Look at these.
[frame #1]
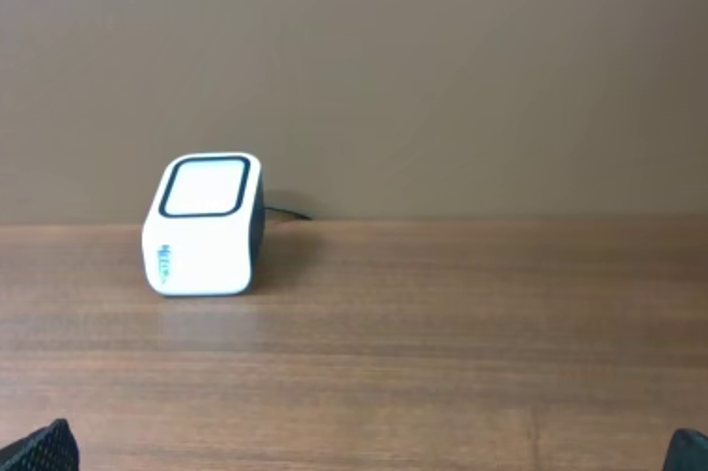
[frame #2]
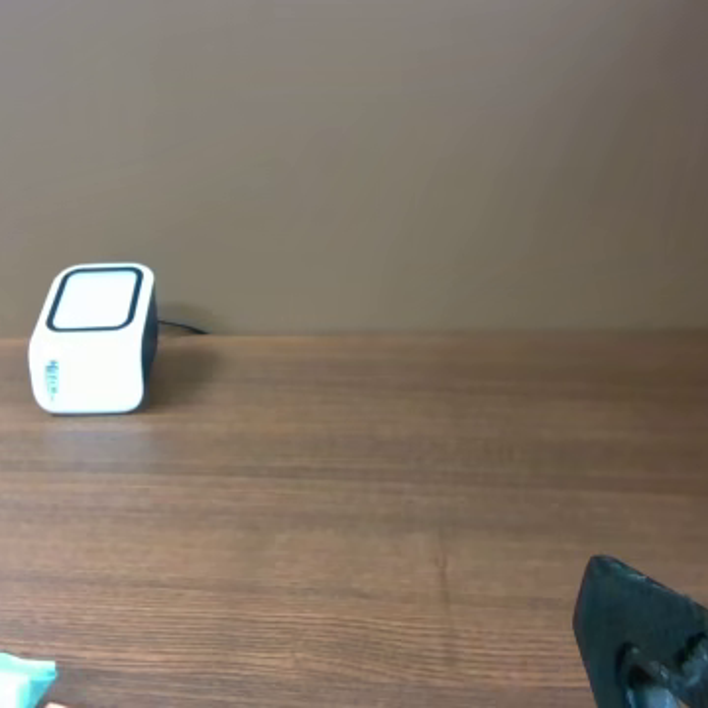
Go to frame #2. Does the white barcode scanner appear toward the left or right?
left
